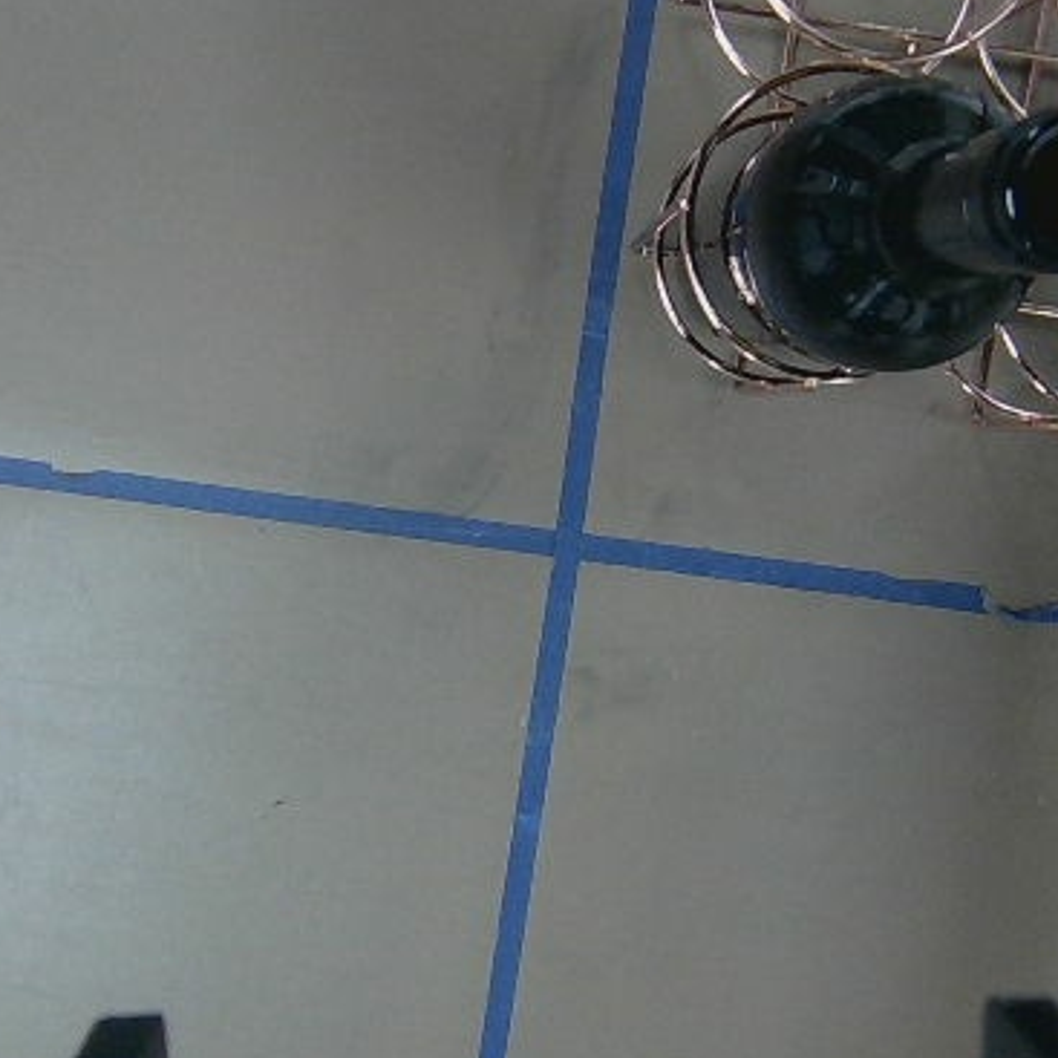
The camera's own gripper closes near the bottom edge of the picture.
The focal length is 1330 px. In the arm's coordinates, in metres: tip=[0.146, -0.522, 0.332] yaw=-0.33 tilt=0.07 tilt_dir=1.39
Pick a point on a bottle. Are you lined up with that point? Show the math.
Bottle: pixel (895, 226)
Where the gripper would land: (514, 677)
Gap right in the picture ≈ 0.082 m
Gap up in the picture ≈ 0.123 m
Picture right, in the arm's axes = (cos(yaw), sin(yaw)) = (cos(-0.33), sin(-0.33)) = (0.946, -0.324)
Picture up, in the arm's axes = (-sin(yaw), cos(yaw)) = (0.324, 0.946)
Move = gap right × picture right + gap up × picture up = 0.082 × (0.946, -0.324) + 0.123 × (0.324, 0.946) = (0.117, 0.090) m
New position = tip + move = (0.146, -0.522) + (0.117, 0.090) = (0.263, -0.432) m
Distance to move = √(0.117² + 0.090²) = 0.148 m
Lined up (within 0.02 m)? 0.148 ≥ 0.02, so no
